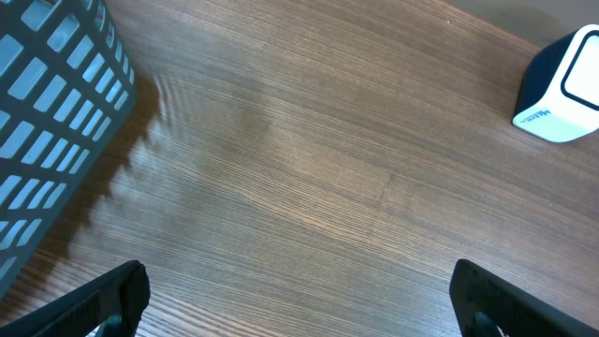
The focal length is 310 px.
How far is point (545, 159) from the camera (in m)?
0.424
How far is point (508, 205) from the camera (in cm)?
40.2
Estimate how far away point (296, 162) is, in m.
0.367
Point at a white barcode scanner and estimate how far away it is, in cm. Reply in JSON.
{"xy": [562, 89], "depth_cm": 36.9}
